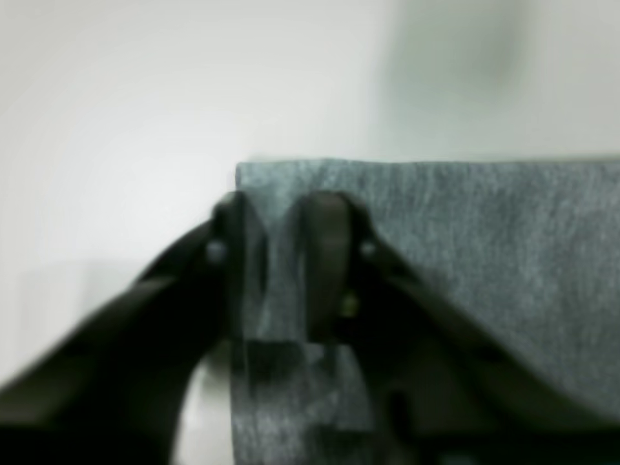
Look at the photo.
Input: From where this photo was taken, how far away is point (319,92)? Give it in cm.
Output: 11.9
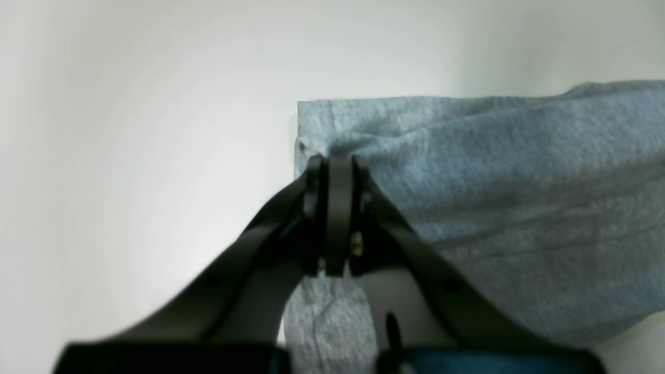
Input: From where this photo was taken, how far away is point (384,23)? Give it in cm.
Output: 20.3
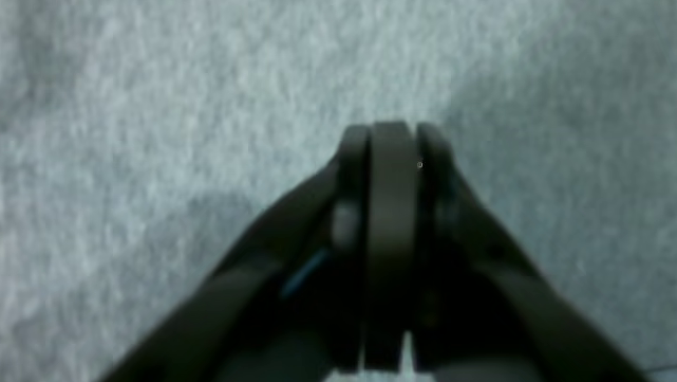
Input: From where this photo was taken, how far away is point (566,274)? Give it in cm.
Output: 20.3
